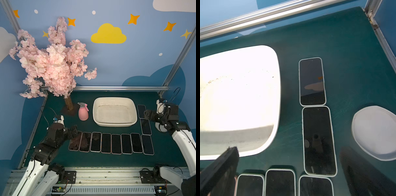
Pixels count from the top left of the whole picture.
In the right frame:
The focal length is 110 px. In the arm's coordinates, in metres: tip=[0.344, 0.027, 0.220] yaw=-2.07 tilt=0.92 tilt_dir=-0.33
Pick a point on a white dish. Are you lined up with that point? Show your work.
White dish: pixel (379, 134)
Spot straight below the gripper: (305, 152)
Gap right in the image ≈ 0.175 m
Gap up in the image ≈ 0.038 m
Image right, in the arm's axes = (cos(yaw), sin(yaw)) = (cos(-2.07), sin(-2.07)) = (-0.479, -0.878)
Image up, in the arm's axes = (-sin(yaw), cos(yaw)) = (0.878, -0.479)
Move = gap right × image right + gap up × image up = 0.175 × (-0.479, -0.878) + 0.038 × (0.878, -0.479) = (-0.050, -0.172) m
Target = tip + move = (0.344, 0.027) + (-0.050, -0.172) = (0.294, -0.145) m
Length of the move = √((-0.050)² + (-0.172)²) = 0.179 m
Lined up (within 0.02 m)? 0.179 ≥ 0.02, so no
